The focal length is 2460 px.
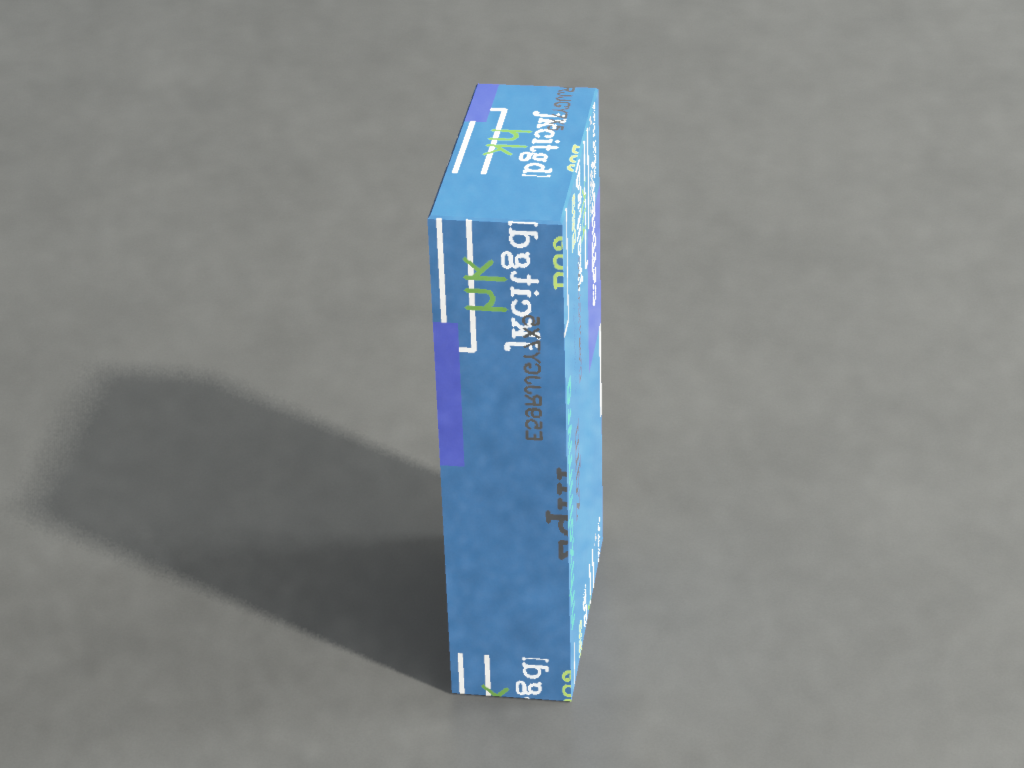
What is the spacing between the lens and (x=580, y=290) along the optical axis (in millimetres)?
758

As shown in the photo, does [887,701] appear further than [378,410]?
No

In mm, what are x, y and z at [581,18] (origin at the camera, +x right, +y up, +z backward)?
(36, 187, -1259)

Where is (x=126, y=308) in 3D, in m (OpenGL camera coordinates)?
(-0.160, 0.031, -1.020)

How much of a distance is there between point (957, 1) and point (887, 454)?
16.74 inches

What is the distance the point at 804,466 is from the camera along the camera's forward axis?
2.978ft

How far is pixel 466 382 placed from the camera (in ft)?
2.414

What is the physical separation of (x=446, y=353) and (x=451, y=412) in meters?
0.021

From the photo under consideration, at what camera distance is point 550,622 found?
77.9 cm

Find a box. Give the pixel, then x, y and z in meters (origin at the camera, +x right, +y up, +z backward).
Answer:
(519, 386), at (0.002, -0.001, -0.734)

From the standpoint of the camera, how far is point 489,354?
2.393 ft

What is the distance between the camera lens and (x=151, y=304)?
1.022 metres

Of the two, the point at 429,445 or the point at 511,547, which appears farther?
the point at 429,445

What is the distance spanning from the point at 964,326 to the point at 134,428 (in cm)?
33.2

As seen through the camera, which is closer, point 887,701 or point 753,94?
point 887,701

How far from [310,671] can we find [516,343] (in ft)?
0.505

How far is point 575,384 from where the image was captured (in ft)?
2.488

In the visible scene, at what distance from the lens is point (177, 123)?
1.167 metres
